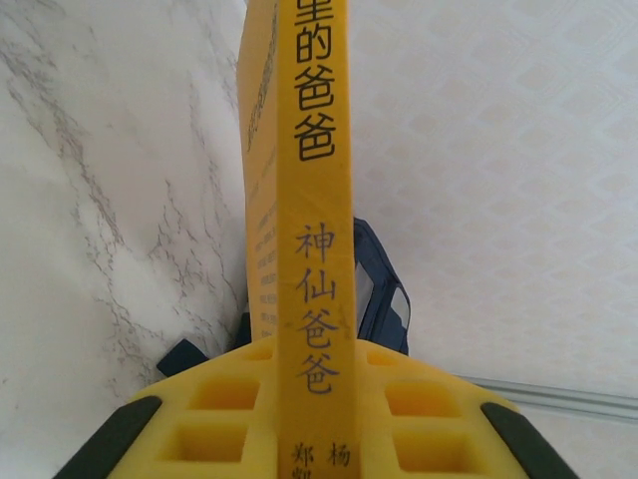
depth to the student bag at (384, 289) (centimeters)	46.2
depth to the spot at pixel (99, 224) (centimeters)	21.6
depth to the spot at pixel (548, 285) (centimeters)	52.0
depth to the spot at pixel (108, 137) (centimeters)	22.3
depth to the spot at pixel (367, 381) (centimeters)	7.0
